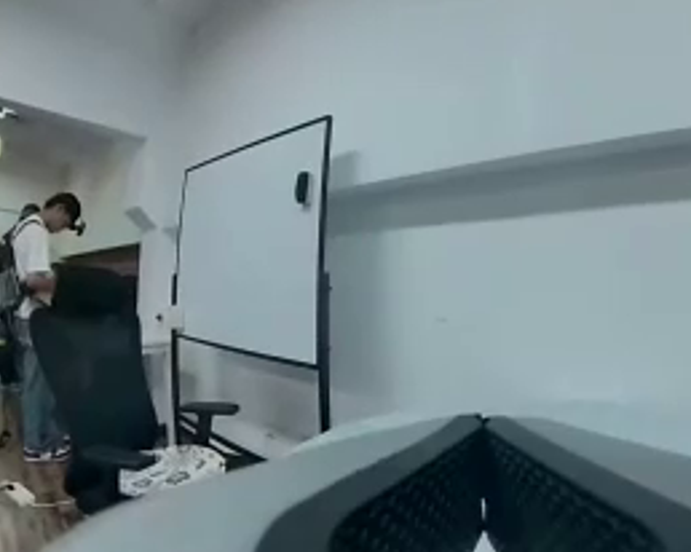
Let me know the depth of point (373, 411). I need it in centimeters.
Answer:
About 172.6 cm.
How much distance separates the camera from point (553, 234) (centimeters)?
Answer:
About 116.1 cm.
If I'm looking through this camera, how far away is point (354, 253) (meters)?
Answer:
About 1.832 m.
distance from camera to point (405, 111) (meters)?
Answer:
About 1.439 m.
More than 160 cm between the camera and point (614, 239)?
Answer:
Nope.
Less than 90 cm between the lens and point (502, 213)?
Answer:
Nope.
